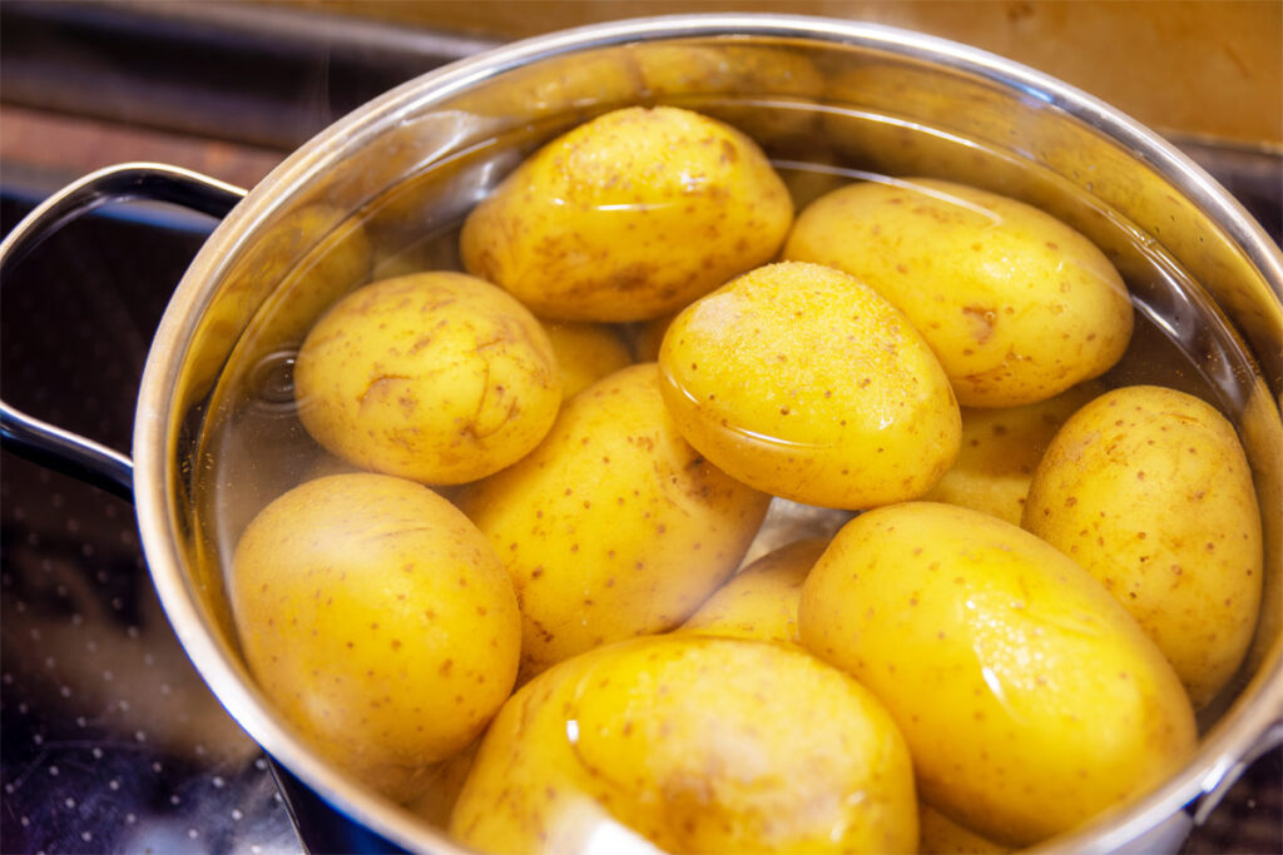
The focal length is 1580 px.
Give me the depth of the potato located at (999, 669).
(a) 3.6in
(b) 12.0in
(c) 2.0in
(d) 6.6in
(b)

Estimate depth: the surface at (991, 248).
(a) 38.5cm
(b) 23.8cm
(a)

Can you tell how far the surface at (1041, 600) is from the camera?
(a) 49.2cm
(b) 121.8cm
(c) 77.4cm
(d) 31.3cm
(d)

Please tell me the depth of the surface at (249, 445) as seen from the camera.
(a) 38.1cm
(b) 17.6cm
(a)

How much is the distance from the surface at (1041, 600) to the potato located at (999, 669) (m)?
0.018m.

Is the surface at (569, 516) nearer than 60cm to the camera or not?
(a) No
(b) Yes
(b)

